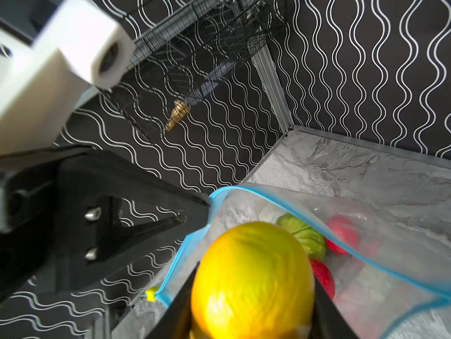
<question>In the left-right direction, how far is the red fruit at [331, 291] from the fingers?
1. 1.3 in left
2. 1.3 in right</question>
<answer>2.</answer>
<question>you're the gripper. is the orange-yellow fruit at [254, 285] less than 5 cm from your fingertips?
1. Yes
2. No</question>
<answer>1.</answer>
